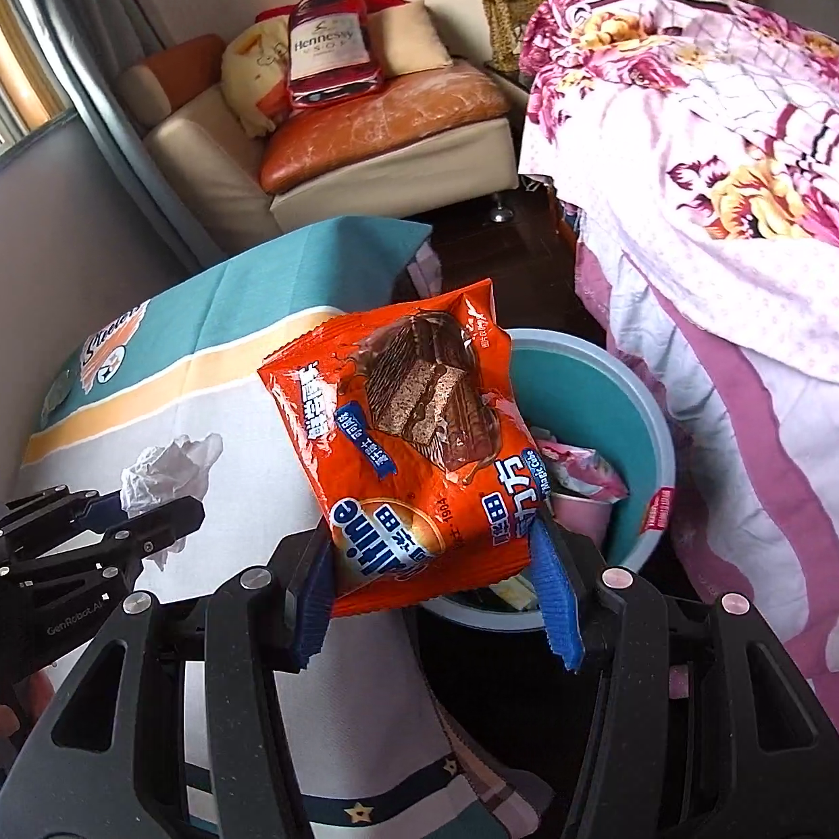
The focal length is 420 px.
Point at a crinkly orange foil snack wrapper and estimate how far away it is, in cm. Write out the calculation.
Location: (412, 440)
Opposite edges: (309, 479), (521, 420)
Span in the image = sqrt((521 - 309)^2 + (479 - 420)^2) = 220 px
True span: about 5.8 cm
Distance from the camera = focal length * true span / span in the image = 420 * 5.8 / 220 = 11.1 cm
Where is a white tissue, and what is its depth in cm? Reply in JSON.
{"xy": [172, 471], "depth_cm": 16.2}
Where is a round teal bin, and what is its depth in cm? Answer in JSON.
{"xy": [570, 389], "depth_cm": 35.8}
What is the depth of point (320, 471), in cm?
10.2
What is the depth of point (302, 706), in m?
0.177
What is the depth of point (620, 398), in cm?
31.1
